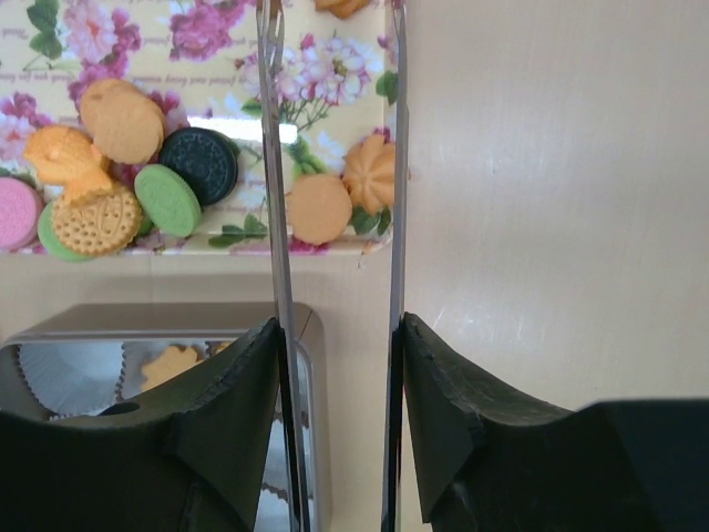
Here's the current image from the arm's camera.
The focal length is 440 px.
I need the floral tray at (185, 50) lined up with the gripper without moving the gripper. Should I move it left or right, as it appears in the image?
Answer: Right.
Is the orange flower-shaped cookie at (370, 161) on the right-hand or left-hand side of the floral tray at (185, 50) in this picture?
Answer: Right.
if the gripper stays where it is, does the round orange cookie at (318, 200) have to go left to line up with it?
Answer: No.
